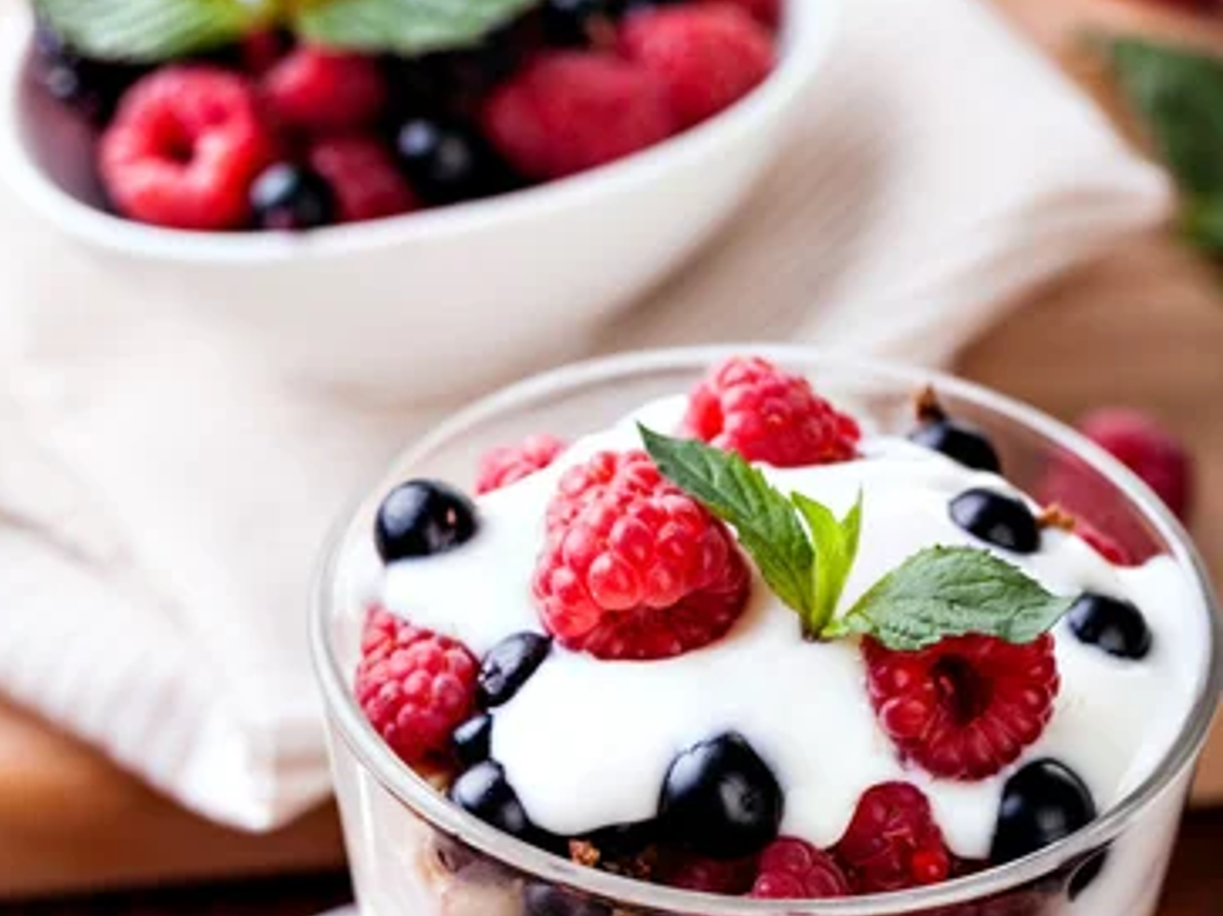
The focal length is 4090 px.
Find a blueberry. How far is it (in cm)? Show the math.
Location: (722, 799)
Endpoints: (672, 766), (773, 836)
Apparent span = sqrt((773 - 672)^2 + (836 - 766)^2) = 123 px
True span ≈ 1.1 cm
Depth = focal length * true span / apparent span = 4090 * 1.1 / 123 = 36.6 cm
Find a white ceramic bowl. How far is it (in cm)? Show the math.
Location: (436, 254)
Endpoints: (38, 213), (759, 173)
Apparent span = sqrt((759 - 38)^2 + (213 - 173)^2) = 722 px
True span ≈ 10.0 cm
Depth = focal length * true span / apparent span = 4090 * 10.0 / 722 = 56.6 cm
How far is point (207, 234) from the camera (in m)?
0.564
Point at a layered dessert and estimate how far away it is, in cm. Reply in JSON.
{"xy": [759, 880], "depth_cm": 37.5}
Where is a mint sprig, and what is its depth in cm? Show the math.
Location: (833, 550)
Endpoints: (645, 446), (1042, 634)
Apparent span = sqrt((1042 - 645)^2 + (634 - 446)^2) = 439 px
True span ≈ 4.1 cm
Depth = focal length * true span / apparent span = 4090 * 4.1 / 439 = 38.2 cm
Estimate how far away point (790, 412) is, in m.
0.411
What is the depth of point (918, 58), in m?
0.626
